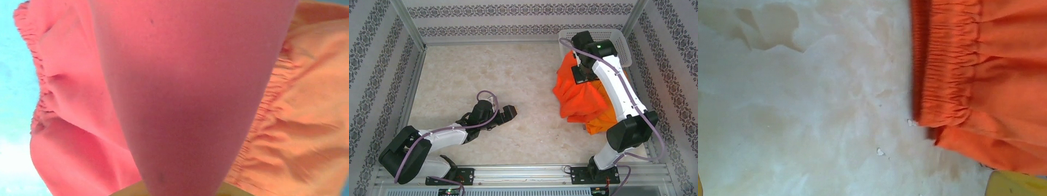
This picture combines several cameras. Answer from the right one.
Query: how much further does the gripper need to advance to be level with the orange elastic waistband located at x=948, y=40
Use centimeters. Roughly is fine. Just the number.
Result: 17
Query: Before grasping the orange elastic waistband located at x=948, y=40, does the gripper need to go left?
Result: Nope
